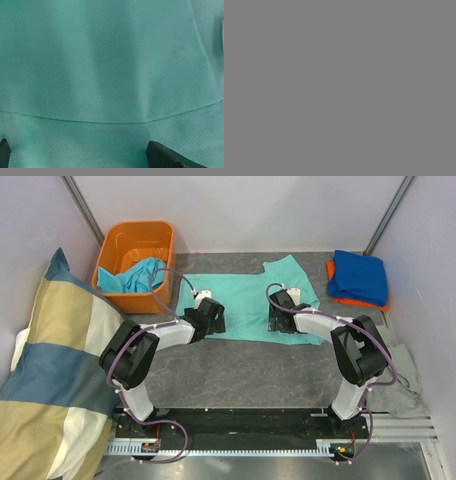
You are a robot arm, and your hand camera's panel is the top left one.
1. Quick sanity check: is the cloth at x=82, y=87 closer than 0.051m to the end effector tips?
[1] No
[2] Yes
[2] Yes
